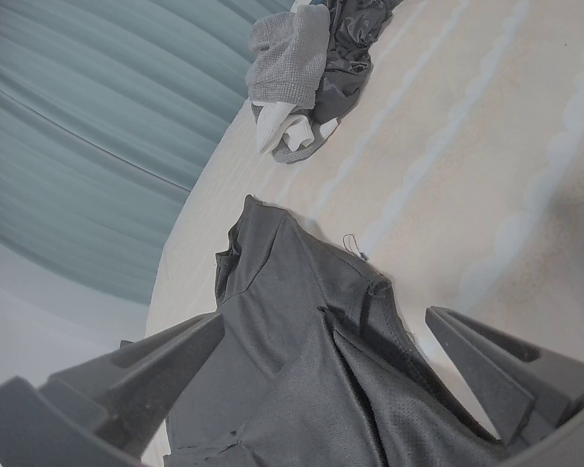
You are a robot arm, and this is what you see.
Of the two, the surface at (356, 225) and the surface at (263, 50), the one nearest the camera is the surface at (356, 225).
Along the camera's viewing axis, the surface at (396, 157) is 0.158 metres out.
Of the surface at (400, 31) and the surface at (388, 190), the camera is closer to the surface at (388, 190).
